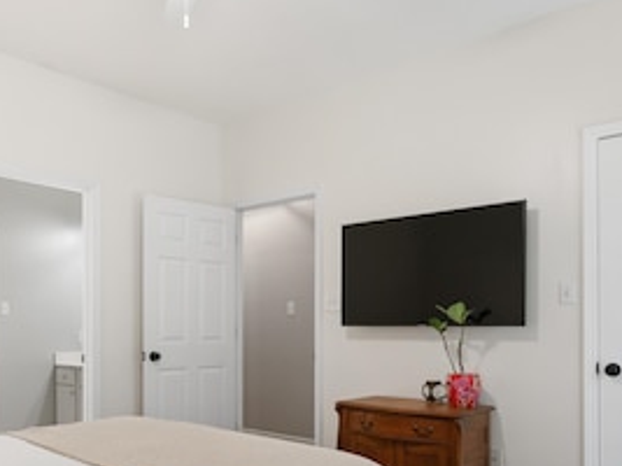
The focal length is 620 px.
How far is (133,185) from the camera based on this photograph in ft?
13.9

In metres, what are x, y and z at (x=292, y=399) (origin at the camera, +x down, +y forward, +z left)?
(1.54, 5.52, 0.18)

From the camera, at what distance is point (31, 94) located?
371cm

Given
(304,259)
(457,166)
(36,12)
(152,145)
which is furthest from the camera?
(304,259)

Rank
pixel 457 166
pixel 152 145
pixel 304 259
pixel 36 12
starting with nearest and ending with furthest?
pixel 36 12 → pixel 457 166 → pixel 152 145 → pixel 304 259

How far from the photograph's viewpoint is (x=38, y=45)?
3511mm

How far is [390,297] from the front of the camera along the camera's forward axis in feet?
12.3

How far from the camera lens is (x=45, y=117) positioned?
3.76 metres

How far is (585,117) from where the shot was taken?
3.34 metres

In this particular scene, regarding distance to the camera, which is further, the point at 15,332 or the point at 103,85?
the point at 15,332

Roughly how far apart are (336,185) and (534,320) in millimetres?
1554

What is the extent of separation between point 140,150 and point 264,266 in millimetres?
1990

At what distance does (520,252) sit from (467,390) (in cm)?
77

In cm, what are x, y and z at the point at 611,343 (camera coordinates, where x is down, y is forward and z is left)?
(55, 310, -143)

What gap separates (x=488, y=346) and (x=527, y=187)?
865mm

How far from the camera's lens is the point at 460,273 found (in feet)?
11.5

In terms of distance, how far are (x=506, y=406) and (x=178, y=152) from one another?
2834mm

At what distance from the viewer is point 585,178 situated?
3.26 m

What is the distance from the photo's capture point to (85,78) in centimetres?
397

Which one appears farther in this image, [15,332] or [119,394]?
[15,332]

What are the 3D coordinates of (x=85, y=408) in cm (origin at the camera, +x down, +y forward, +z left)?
(114, 376, 147)

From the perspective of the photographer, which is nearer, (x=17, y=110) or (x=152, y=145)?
(x=17, y=110)

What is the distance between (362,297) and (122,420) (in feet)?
6.28
